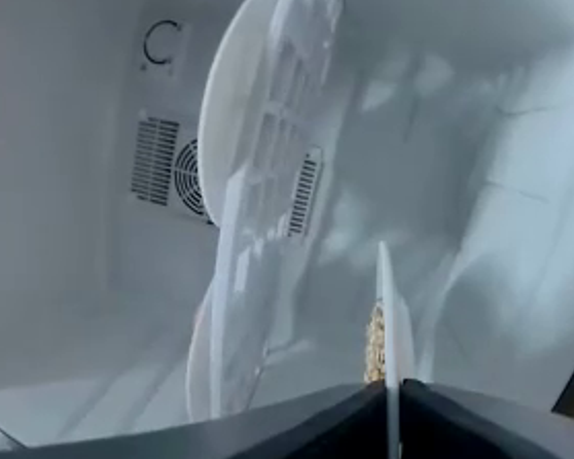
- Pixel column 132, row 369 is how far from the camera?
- 29.4 cm
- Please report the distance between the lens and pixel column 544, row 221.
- 14.3 cm
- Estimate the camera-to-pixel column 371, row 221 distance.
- 31.0 cm
